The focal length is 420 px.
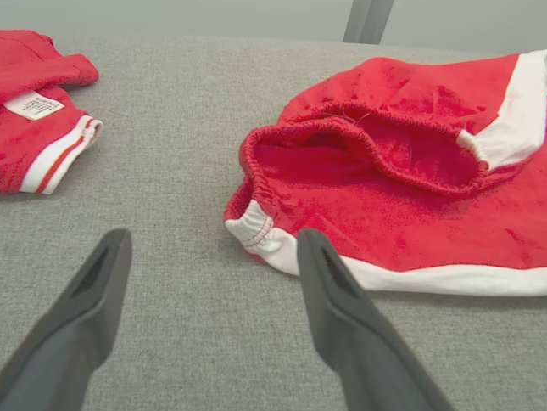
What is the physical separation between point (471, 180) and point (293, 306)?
125 mm

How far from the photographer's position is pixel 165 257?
20.8cm

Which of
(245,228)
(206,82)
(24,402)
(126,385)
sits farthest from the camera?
(206,82)

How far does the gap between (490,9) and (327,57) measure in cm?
56.1

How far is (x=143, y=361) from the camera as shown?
0.17 meters

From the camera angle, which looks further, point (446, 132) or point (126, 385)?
point (446, 132)

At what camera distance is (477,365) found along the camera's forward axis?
204 millimetres

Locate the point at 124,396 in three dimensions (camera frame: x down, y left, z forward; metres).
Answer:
(0.079, 0.061, 0.160)

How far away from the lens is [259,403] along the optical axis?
17.2 cm

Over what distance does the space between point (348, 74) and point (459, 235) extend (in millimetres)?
129

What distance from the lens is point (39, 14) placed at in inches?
25.84

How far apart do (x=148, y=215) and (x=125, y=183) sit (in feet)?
0.10

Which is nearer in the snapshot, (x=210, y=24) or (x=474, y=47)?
(x=210, y=24)

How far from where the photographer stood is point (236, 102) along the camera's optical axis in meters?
0.33

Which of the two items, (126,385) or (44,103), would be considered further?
(44,103)

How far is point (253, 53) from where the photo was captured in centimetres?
41.3

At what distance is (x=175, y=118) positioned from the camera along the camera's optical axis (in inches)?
11.69

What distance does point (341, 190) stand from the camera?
25.0 cm

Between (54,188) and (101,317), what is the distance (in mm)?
169

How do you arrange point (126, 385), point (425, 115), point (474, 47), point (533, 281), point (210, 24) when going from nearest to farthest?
1. point (126, 385)
2. point (533, 281)
3. point (425, 115)
4. point (210, 24)
5. point (474, 47)

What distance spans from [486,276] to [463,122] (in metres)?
0.10

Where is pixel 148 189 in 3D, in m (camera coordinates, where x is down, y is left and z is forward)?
(-0.010, 0.073, 0.238)

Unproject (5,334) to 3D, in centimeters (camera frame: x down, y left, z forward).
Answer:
(5.8, 11.8, 16.4)
